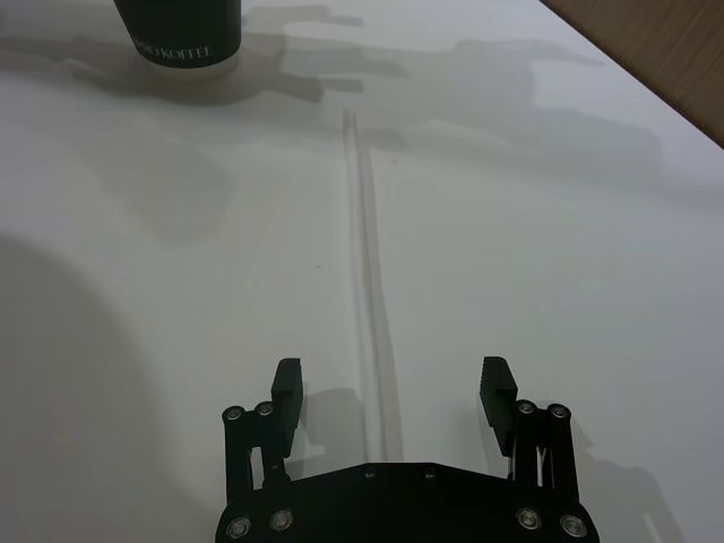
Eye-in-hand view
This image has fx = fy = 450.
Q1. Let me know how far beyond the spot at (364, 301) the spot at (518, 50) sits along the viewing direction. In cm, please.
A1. In this image, the spot at (518, 50) is behind the spot at (364, 301) by roughly 13.9 centimeters.

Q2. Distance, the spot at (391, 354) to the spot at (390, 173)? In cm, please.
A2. From the spot at (391, 354) to the spot at (390, 173) it is 11.3 centimeters.

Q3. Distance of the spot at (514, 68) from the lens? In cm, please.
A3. The camera depth at the spot at (514, 68) is 33.4 centimeters.

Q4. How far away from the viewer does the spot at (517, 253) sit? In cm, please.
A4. Measured from the camera, the spot at (517, 253) is 23.6 centimeters away.

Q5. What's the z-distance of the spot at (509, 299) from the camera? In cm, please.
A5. Measured from the camera, the spot at (509, 299) is 21.9 centimeters away.

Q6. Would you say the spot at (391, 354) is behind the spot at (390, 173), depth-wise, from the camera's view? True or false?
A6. false

